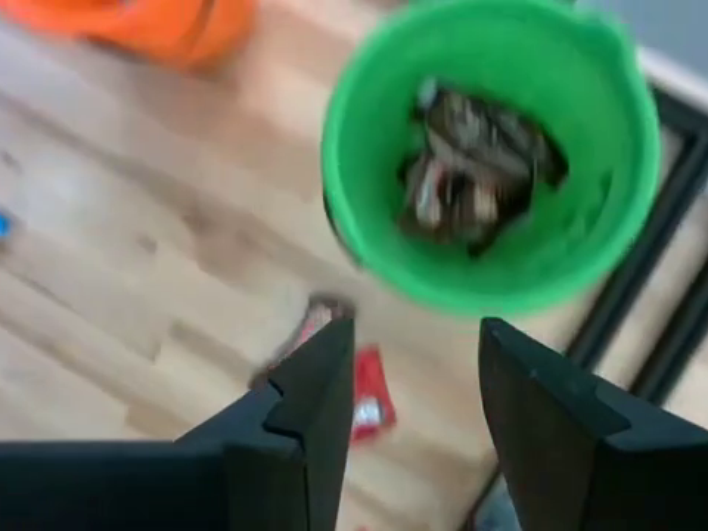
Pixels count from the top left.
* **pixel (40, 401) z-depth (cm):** 42.1
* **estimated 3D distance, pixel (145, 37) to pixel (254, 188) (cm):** 13.3
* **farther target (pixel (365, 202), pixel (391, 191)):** pixel (391, 191)
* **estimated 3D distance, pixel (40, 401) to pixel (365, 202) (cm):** 34.2
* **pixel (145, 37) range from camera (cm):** 29.1
